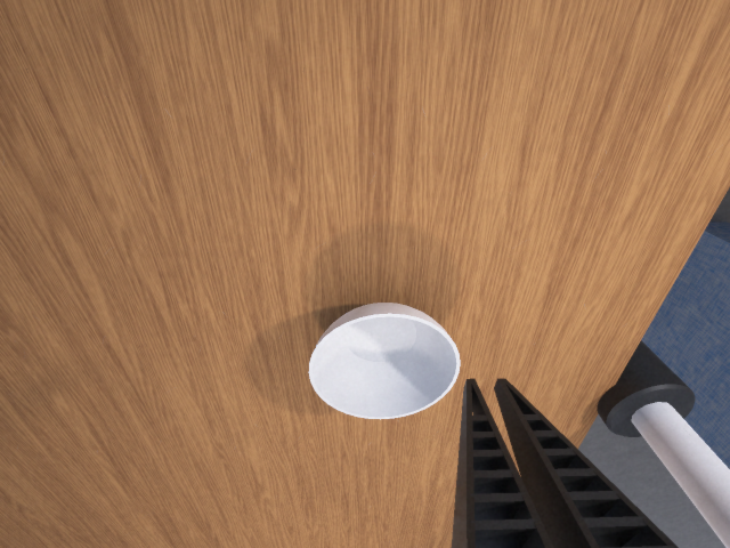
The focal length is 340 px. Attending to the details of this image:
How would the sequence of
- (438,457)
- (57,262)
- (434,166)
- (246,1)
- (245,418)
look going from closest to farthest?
(246,1), (434,166), (57,262), (245,418), (438,457)

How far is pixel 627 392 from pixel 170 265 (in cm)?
45.8

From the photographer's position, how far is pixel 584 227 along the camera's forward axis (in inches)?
10.64

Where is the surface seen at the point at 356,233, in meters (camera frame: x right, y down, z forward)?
(-0.007, -0.031, 0.266)

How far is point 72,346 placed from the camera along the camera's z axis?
0.318m

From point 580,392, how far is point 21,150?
53.0 cm

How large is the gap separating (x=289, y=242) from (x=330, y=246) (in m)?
0.032

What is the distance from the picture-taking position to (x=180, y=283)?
11.24 inches

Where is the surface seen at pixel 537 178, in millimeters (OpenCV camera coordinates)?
(124, -69, 248)

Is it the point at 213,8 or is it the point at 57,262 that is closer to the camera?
the point at 213,8

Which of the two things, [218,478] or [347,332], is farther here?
[218,478]

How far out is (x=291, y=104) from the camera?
0.217 m

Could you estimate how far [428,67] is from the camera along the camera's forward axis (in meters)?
0.209

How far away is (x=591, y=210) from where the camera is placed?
0.263 meters

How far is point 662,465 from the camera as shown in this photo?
2092mm

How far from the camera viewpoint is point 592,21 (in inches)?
7.83

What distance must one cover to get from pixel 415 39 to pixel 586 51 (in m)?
0.104
